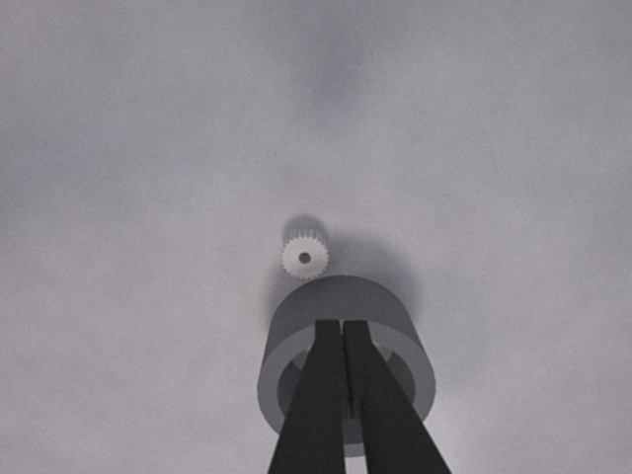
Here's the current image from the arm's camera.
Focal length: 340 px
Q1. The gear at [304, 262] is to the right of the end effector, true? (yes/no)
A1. no

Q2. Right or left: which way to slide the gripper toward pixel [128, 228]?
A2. Left, I think.

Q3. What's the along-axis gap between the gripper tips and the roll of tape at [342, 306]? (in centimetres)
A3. 6.2 centimetres more.

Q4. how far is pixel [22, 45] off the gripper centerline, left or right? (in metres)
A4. Just about 0.154 metres to the left.

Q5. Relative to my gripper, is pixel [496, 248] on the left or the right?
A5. Pretty sure it's right.

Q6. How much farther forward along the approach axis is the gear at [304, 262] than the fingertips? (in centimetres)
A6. Approximately 8.7 centimetres.

